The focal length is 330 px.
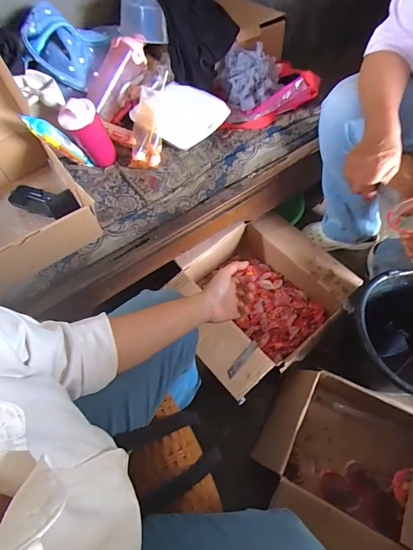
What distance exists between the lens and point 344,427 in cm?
80.5

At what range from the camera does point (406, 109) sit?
695 mm

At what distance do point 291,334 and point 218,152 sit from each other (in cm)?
49.8

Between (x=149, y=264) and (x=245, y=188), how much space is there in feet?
0.948

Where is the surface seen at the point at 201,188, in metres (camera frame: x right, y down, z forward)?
(-0.011, -0.197, 0.750)

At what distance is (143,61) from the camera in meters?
0.791

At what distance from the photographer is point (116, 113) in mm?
823

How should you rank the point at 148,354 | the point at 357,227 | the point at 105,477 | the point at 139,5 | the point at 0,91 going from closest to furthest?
the point at 105,477 < the point at 148,354 < the point at 0,91 < the point at 139,5 < the point at 357,227

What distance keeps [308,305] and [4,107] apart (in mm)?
845

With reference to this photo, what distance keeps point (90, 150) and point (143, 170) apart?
0.432 ft

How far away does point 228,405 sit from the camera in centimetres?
82.7

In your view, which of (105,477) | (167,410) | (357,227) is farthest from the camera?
(357,227)

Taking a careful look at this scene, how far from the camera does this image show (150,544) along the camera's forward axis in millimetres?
394

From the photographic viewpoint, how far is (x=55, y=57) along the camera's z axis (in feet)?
2.588

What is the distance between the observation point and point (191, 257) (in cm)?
87.9

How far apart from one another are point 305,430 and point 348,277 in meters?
0.398

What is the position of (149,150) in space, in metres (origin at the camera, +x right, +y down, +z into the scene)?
(-0.127, -0.281, 0.743)

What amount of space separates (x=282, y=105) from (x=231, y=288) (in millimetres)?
525

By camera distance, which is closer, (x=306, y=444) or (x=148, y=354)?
(x=148, y=354)

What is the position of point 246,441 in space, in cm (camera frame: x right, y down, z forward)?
(9.5, 39.8, 78.8)

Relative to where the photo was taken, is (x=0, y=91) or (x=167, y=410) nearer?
(x=167, y=410)

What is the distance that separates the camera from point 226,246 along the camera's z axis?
0.955 metres

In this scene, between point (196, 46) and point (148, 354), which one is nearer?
point (148, 354)
